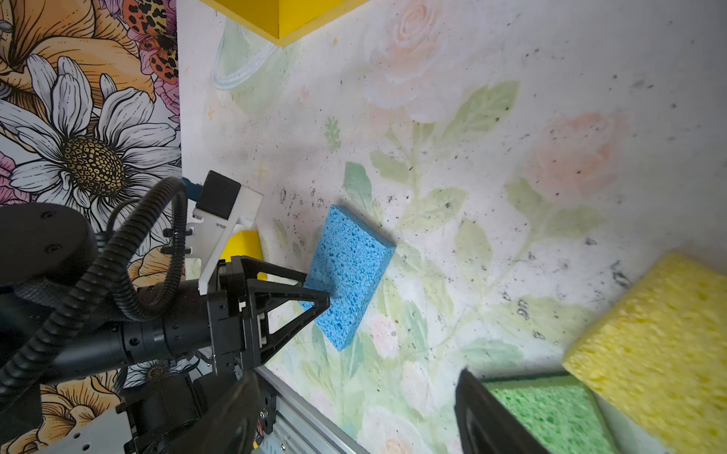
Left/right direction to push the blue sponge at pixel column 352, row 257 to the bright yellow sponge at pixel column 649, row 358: right.
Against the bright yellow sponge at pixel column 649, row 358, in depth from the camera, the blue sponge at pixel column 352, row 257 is farther.
